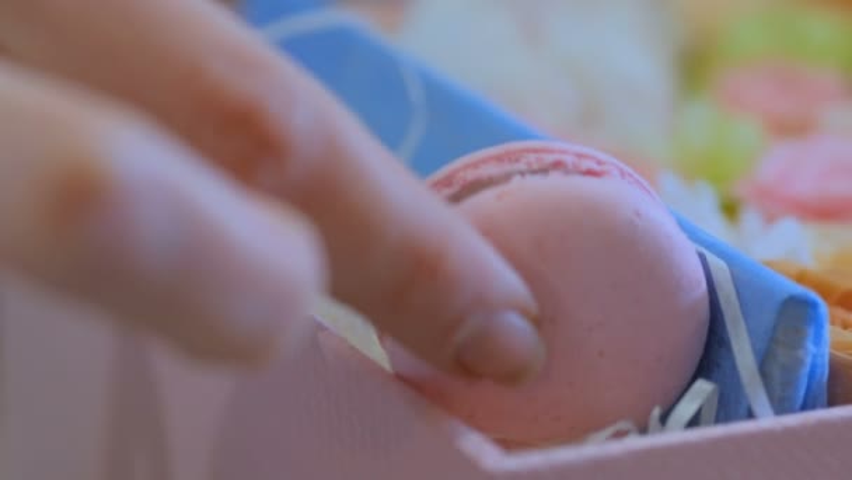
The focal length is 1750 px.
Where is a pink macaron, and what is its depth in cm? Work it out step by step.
Position in the image: (578, 294)
Edge pixels: (555, 142), (594, 428)
Size in the image = sqrt((594 - 555)^2 + (428 - 142)^2) = 289 px
Physical size ≈ 4.2 cm
Depth = focal length * physical size / size in the image = 1750 * 4.2 / 289 = 25.4 cm
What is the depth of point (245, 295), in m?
0.191
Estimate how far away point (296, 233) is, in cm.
19.6
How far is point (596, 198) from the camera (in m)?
0.253
